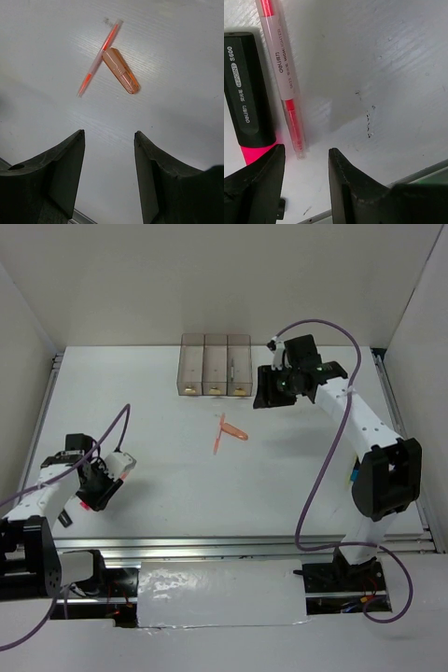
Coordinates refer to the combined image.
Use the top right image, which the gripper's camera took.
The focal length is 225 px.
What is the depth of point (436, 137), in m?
0.159
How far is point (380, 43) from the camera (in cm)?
12.4
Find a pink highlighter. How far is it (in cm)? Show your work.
Pixel: (243, 90)
Endpoints: (231, 33), (261, 147)
Size in pixels = sqrt((261 - 231)^2 + (147 - 33)^2) = 118 px
Physical size: about 7.4 cm
Depth = focal length * physical size / size in pixels = 225 * 7.4 / 118 = 14.1 cm
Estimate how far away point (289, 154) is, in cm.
18.0
